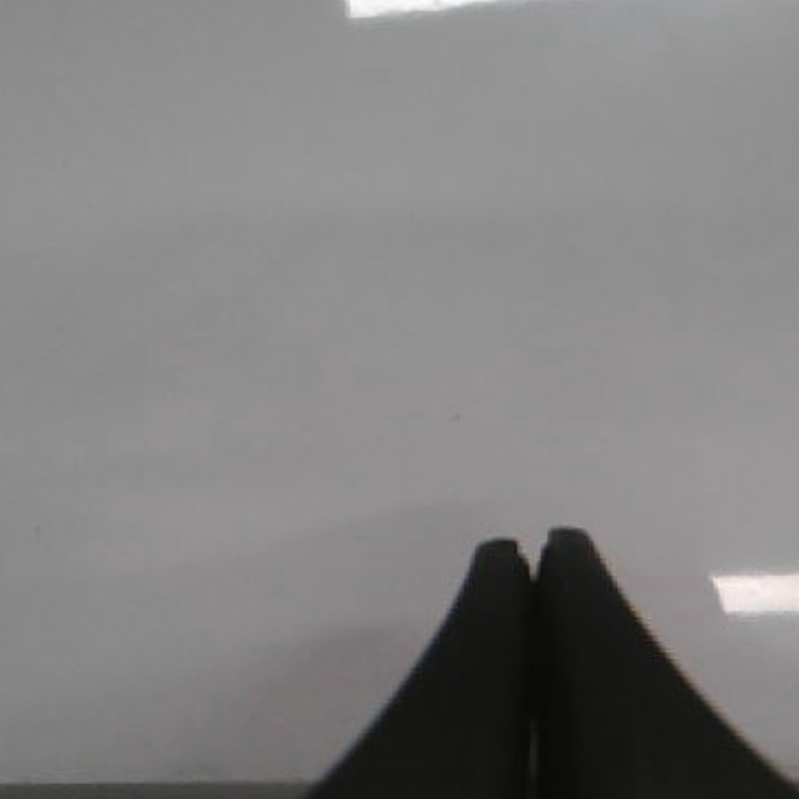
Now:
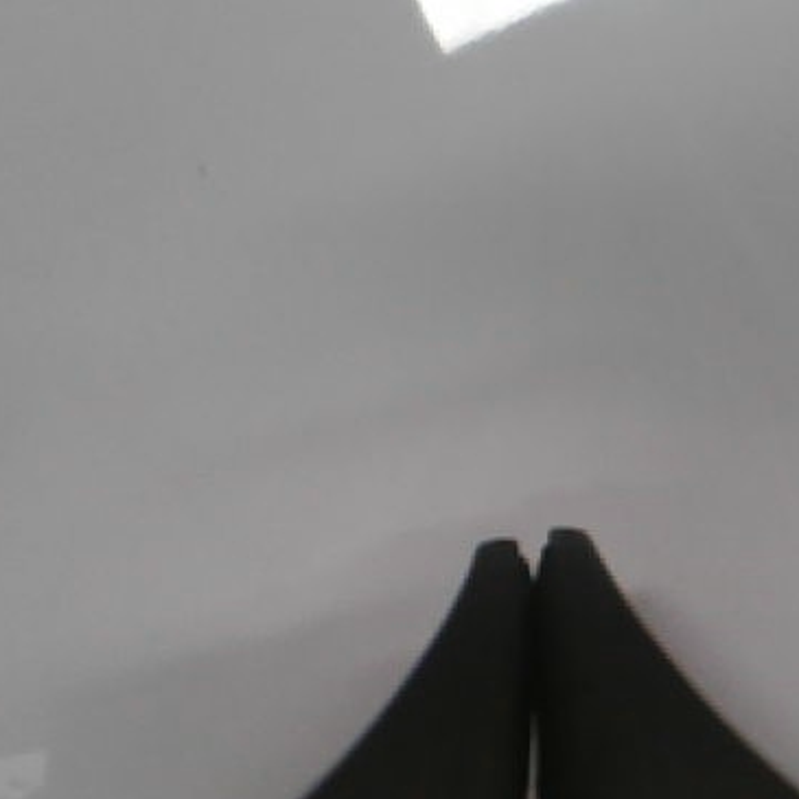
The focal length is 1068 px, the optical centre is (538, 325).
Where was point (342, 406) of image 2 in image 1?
[233, 147]
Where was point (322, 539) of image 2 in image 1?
[182, 272]
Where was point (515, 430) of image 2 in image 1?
[403, 209]
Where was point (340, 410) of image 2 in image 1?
[230, 151]
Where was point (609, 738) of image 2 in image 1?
on the gripper
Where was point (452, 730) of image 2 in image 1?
on the gripper
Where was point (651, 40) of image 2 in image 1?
out of view
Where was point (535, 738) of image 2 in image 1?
on the gripper
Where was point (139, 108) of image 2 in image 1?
out of view
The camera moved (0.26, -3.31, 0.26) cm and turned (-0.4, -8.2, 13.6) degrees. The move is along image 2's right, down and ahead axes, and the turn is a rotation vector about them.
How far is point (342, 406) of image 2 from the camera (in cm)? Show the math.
In image 1: (233, 147)
Lens distortion: small
Without the rotation = (233, 147) rotated by (0.4, 8.2, -13.6) degrees = (359, 202)
Parallax in y = 202 - 406 = -204 px
Pixels from centre = 202 - 325 = -123 px
Depth = (focal length * move down - pixels from centre * move ahead) / parallax = (1068 * (-3.31) - (-123) * 0.26) / (-204) = (-3535.08 - (-31.98)) / (-204) = -3503.1 / (-204) = 17.2 cm
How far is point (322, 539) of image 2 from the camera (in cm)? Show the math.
In image 1: (182, 272)
Lens distortion: small
Without the rotation = (182, 272) rotated by (0.4, 8.2, -13.6) degrees = (341, 331)
Parallax in y = 331 - 539 = -208 px
Pixels from centre = 331 - 325 = 6 px
Depth = (focal length * move down - pixels from centre * move ahead) / parallax = (1068 * (-3.31) - 6 * 0.26) / (-208) = (-3535.08 - 1.56) / (-208) = -3536.64 / (-208) = 17.0 cm
